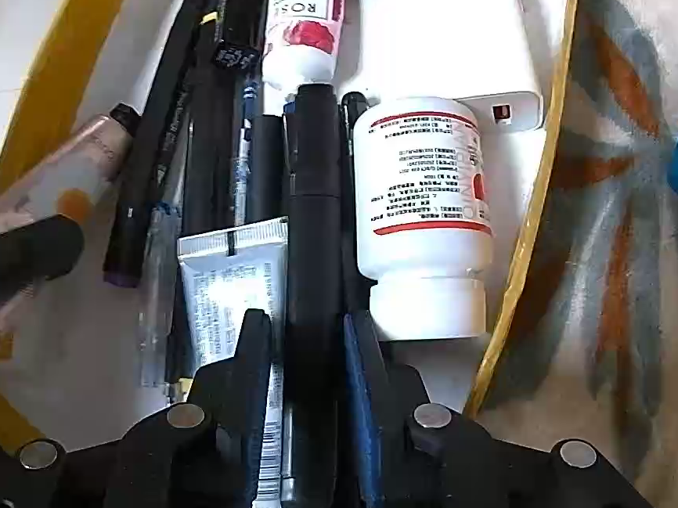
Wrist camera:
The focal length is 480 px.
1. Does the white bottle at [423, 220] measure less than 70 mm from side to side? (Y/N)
Y
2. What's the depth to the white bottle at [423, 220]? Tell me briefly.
The range from the camera to the white bottle at [423, 220] is 4 in.
